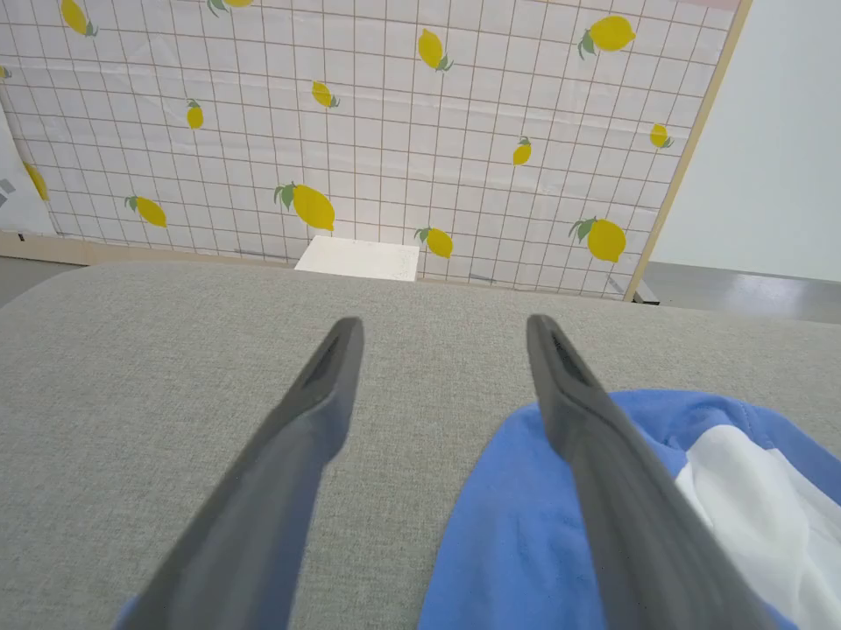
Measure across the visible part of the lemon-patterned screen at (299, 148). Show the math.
Physical span ≈ 127.2 cm
Endpoints: (18, 148), (689, 148)
Apparent span = 689 − 18 = 671 px
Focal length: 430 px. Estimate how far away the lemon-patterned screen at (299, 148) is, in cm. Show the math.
Distance = focal length × physical span ÷ apparent span = 430 × 127.2 ÷ 671 = 81.5 cm
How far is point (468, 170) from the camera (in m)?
0.800
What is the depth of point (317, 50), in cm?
69.8
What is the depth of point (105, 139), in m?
0.791
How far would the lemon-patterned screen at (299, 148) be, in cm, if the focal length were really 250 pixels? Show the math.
Distance = focal length × physical span ÷ apparent span = 250 × 127.2 ÷ 671 = 47.4 cm
